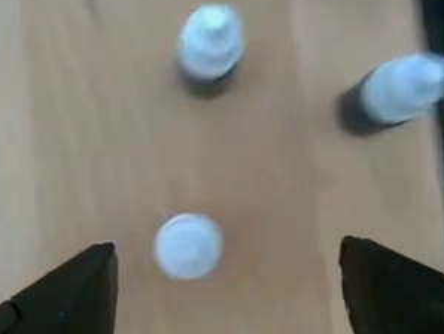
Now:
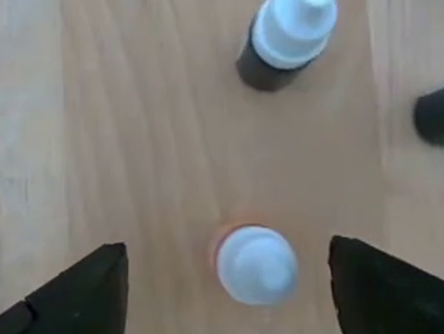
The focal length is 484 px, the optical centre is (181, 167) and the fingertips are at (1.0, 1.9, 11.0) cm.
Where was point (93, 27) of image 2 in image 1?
[54, 52]
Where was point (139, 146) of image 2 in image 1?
[99, 152]
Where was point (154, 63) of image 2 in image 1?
[108, 79]
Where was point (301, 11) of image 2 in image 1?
[206, 34]
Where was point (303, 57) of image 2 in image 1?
[220, 70]
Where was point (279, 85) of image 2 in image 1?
[216, 92]
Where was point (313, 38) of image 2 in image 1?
[223, 54]
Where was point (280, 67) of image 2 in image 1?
[204, 80]
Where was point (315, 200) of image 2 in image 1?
[254, 189]
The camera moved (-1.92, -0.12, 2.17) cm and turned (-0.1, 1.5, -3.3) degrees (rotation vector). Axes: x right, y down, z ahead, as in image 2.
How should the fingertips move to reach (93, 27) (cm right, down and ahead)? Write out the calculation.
In image 1: (54, 52)
Lens distortion: small
Without the rotation = (54, 52) rotated by (0.1, -1.5, 3.3) degrees = (47, 43)
Parallax in x = 47 − 93 = -46 px
Pixels from centre = 47 − 181 = -134 px
Depth = (focal length × move right − pixels from centre × move ahead) ÷ parallax = (484 × (-1.92) − (-134) × 2.17) ÷ (-46) = (-929.28 − (-290.78)) ÷ (-46) = -638.5 ÷ (-46) = 13.9 cm
Right of the camera = (x − centre x) × depth ÷ focal length = (93 − 181) × 13.9 ÷ 484 = -2.5 cm
Down from the camera = (y − centre y) × depth ÷ focal length = (27 − 167) × 13.9 ÷ 484 = -4.0 cm
From the fingertips = (right, down, depth) − fingertips = (-2.5, -4.0, 13.9) − (1.0, 1.9, 11.0) = (-3.5, -5.9, 2.9) cm
Between the fingers? no
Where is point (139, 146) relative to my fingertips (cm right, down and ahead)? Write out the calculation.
In image 1: (99, 152)
Lens distortion: small
Without the rotation = (99, 152) rotated by (0.1, -1.5, 3.3) degrees = (87, 146)
Parallax in x = 87 − 139 = -52 px
Pixels from centre = 87 − 181 = -94 px
Depth = (focal length × move right − pixels from centre × move ahead) ÷ parallax = (484 × (-1.92) − (-94) × 2.17) ÷ (-52) = (-929.28 − (-203.98)) ÷ (-52) = -725.3 ÷ (-52) = 13.9 cm
Right of the camera = (x − centre x) × depth ÷ focal length = (139 − 181) × 13.9 ÷ 484 = -1.2 cm
Down from the camera = (y − centre y) × depth ÷ focal length = (146 − 167) × 13.9 ÷ 484 = -0.6 cm
From the fingertips = (right, down, depth) − fingertips = (-1.2, -0.6, 13.9) − (1.0, 1.9, 11.0) = (-2.2, -2.5, 2.9) cm
Between the fingers? no
